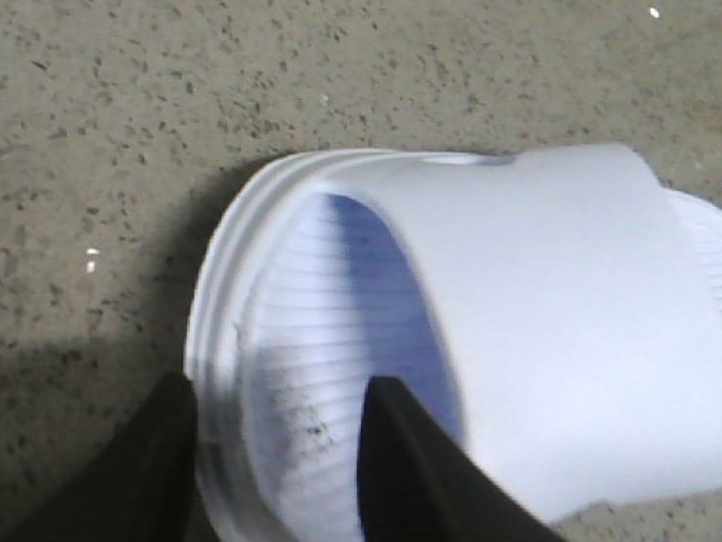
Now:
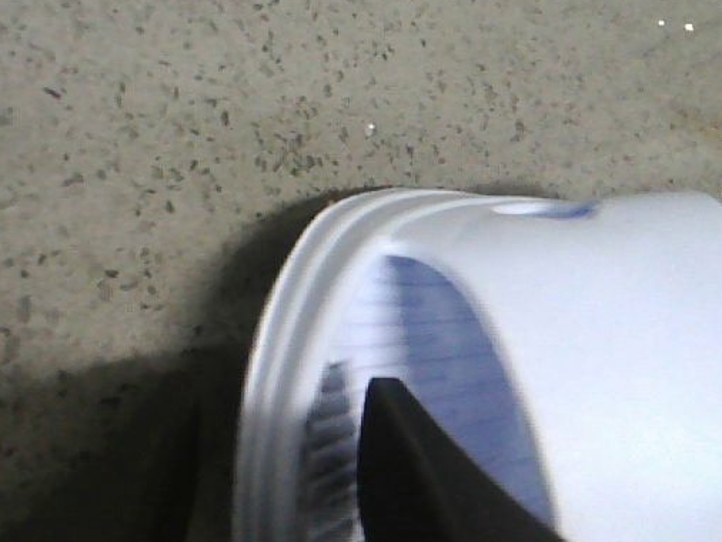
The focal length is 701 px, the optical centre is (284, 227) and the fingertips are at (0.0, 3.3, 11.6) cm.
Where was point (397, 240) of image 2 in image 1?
[329, 180]
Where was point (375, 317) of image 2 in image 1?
[317, 249]
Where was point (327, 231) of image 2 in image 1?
[272, 177]
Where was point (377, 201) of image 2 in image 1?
[321, 155]
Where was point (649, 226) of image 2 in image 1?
[561, 167]
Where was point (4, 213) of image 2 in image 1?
[2, 159]
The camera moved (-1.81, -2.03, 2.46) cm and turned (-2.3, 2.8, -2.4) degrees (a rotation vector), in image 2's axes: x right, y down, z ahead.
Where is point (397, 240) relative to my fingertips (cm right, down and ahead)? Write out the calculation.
In image 1: (329, 180)
Lens distortion: small
Corrected for the turn = (329, 180) rotated by (2.3, -2.8, 2.4) degrees = (297, 153)
Disparity in x = 297 - 397 = -100 px
Pixels from centre = 297 - 284 = 13 px
Depth = (focal length · move right - pixels from centre · move ahead) / disparity = (701 · (-1.81) - 13 · 2.46) / (-100) = (-1268.81 - 31.98) / (-100) = -1300.79 / (-100) = 13.0 cm
Right of the camera = (x - centre x) · depth / focal length = (397 - 284) · 13.0 / 701 = 2.1 cm
Down from the camera = (y - centre y) · depth / focal length = (240 - 227) · 13.0 / 701 = 0.2 cm
Offset = (right, down, depth) - fingertips = (2.1, 0.2, 13.0) - (0.0, 3.3, 11.6) = (2.1, -3.1, 1.4) cm
Is that point where the fingertips would close? no
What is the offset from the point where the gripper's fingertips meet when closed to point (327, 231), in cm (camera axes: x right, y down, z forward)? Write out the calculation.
In image 1: (272, 177)
Lens distortion: small
Corrected for the turn = (272, 177) rotated by (2.3, -2.8, 2.4) degrees = (240, 147)
Disparity in x = 240 - 327 = -87 px
Pixels from centre = 240 - 284 = -44 px
Depth = (focal length · move right - pixels from centre · move ahead) / disparity = (701 · (-1.81) - (-44) · 2.46) / (-87) = (-1268.81 - (-108.24)) / (-87) = -1160.57 / (-87) = 13.3 cm
Right of the camera = (x - centre x) · depth / focal length = (327 - 284) · 13.3 / 701 = 0.8 cm
Down from the camera = (y - centre y) · depth / focal length = (231 - 227) · 13.3 / 701 = 0.1 cm
Offset = (right, down, depth) - fingertips = (0.8, 0.1, 13.3) - (0.0, 3.3, 11.6) = (0.8, -3.2, 1.7) cm
Is that point where the fingertips would close? no
